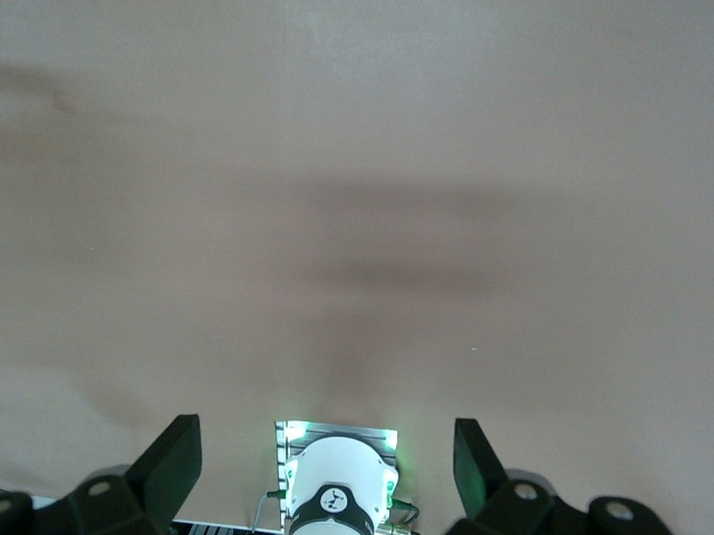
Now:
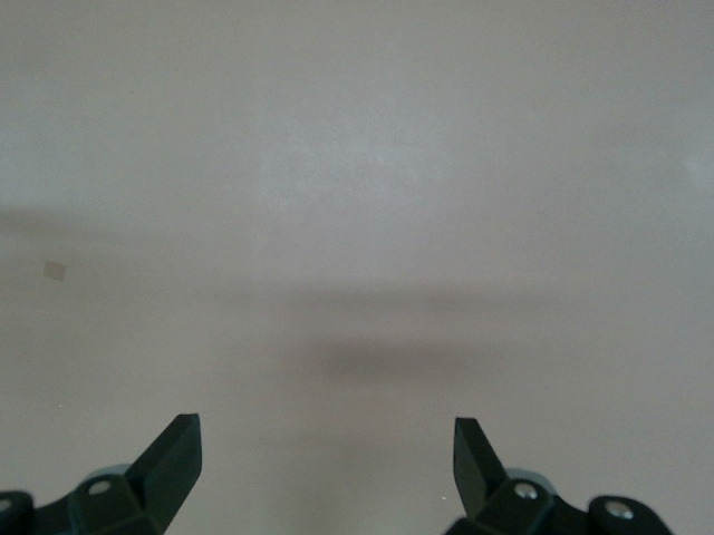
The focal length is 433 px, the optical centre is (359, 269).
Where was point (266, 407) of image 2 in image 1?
[297, 253]
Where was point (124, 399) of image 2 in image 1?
[153, 242]
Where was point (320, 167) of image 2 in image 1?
out of view
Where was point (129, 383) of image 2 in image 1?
[157, 227]
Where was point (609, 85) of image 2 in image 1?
out of view
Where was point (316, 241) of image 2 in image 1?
[351, 66]
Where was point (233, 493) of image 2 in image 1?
[267, 335]
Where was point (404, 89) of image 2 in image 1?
out of view
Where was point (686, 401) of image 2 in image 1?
out of view
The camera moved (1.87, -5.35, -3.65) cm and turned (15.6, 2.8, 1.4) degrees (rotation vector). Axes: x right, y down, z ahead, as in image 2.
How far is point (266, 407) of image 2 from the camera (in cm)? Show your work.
Match in image 1: (297, 253)
Lens distortion: small
With the camera's turn undone = (297, 253) rotated by (-15.6, -2.8, -1.4) degrees = (274, 375)
Shift in y = 375 − 407 = -32 px
Pixels from centre = 375 − 269 = 106 px
Depth = (focal length × move down − pixels from centre × move ahead) ÷ shift = (433 × (-5.35) − 106 × (-3.65)) ÷ (-32) = (-2316.55 − (-386.9)) ÷ (-32) = -1929.65 ÷ (-32) = 60.3 cm
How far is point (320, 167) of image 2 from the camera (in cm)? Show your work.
Match in image 1: out of view, so can't triangulate
Estimated depth ≈ 55.4 cm
